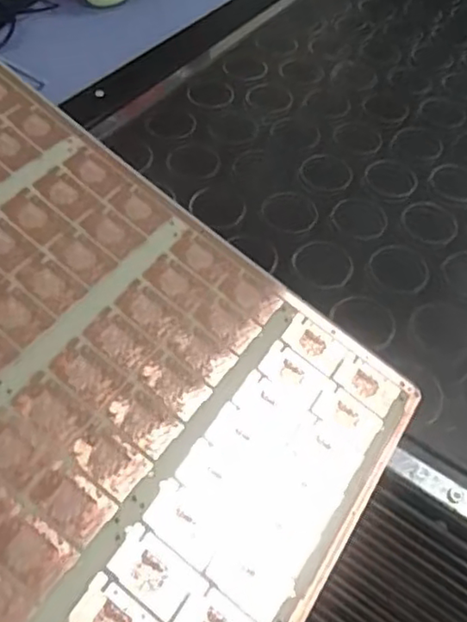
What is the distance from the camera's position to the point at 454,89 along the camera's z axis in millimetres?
555

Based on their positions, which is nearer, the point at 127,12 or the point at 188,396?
the point at 188,396

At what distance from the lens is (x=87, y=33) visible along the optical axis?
58.9 cm

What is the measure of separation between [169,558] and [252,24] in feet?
1.651

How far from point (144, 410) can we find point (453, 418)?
17.6 cm

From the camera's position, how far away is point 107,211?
37.1 centimetres

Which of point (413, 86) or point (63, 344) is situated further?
point (413, 86)

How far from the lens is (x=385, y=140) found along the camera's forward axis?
50.9 cm

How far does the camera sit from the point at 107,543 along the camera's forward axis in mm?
297

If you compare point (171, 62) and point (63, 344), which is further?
point (171, 62)

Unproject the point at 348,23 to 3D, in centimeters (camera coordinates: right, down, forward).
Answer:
(12.2, -30.6, 62.1)

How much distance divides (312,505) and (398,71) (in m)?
0.427

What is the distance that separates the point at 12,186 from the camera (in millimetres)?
361

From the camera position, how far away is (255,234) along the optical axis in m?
0.436

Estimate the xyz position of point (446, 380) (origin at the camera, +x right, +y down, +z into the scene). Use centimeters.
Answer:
(12.9, 4.0, 38.2)

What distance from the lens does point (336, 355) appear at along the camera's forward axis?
0.366m

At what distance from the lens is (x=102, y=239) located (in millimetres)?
363

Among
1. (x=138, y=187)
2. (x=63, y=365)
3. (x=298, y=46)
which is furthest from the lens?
(x=298, y=46)

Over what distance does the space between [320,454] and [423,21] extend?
20.01 inches

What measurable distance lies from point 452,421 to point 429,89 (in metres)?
0.334

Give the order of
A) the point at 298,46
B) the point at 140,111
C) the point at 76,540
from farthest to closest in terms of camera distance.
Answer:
the point at 298,46 → the point at 140,111 → the point at 76,540

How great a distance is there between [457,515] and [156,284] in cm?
20.1

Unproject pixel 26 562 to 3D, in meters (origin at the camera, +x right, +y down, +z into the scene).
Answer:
(-0.088, 0.105, 0.289)
